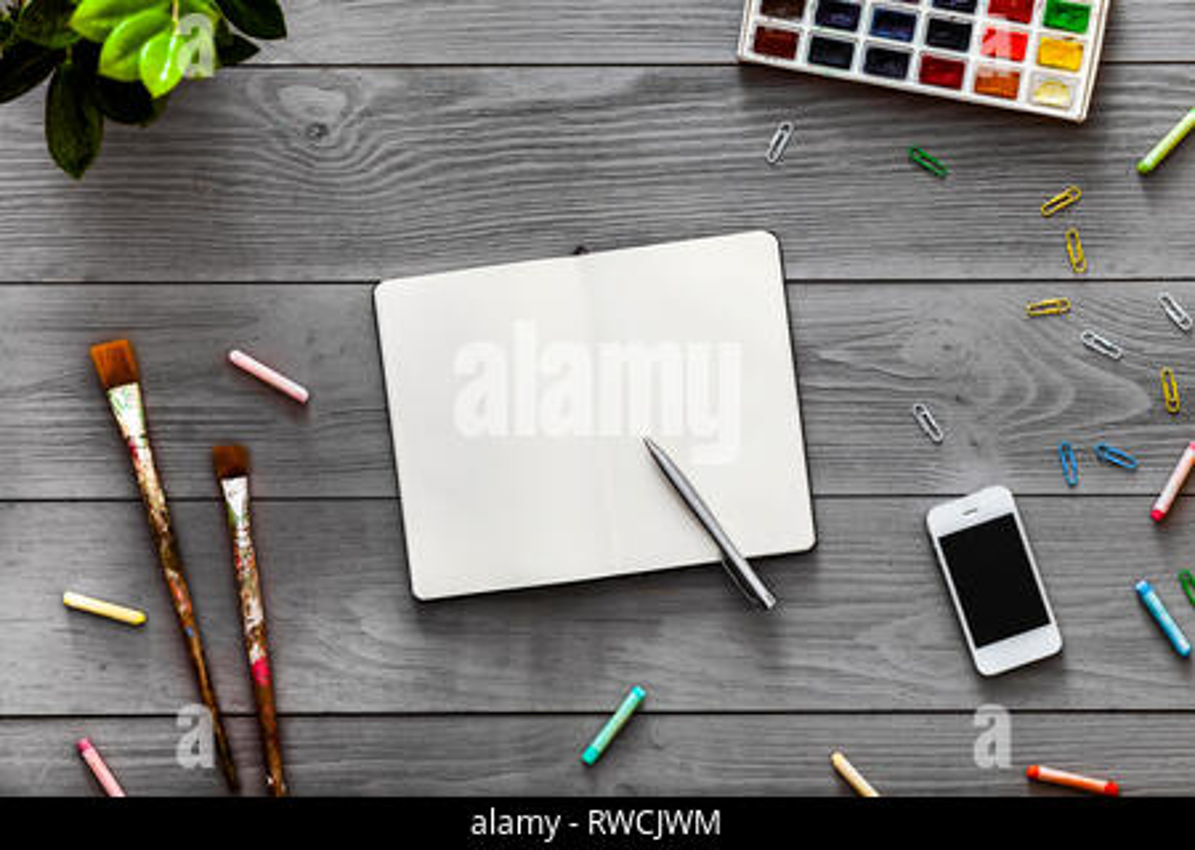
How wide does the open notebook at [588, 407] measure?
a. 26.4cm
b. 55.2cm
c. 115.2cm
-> a.
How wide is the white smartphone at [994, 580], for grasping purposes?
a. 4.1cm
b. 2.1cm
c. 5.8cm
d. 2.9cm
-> c.
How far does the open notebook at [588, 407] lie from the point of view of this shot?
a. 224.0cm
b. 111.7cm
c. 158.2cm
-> b.
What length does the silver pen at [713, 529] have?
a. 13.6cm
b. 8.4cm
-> a.
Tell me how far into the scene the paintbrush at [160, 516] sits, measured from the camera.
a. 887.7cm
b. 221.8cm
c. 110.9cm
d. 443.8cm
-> c.
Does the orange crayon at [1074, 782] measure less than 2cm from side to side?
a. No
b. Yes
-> b.
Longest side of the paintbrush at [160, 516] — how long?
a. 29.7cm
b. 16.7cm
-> a.
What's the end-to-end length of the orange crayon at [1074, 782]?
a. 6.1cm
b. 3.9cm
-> a.
